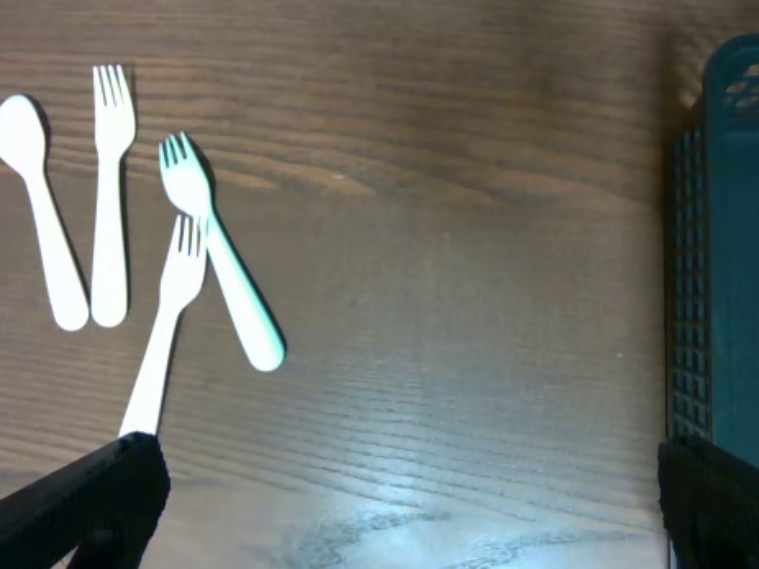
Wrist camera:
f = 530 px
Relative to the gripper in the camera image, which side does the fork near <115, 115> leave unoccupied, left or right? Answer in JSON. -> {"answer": "right"}
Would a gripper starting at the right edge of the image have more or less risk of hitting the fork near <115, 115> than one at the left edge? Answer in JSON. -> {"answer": "less"}
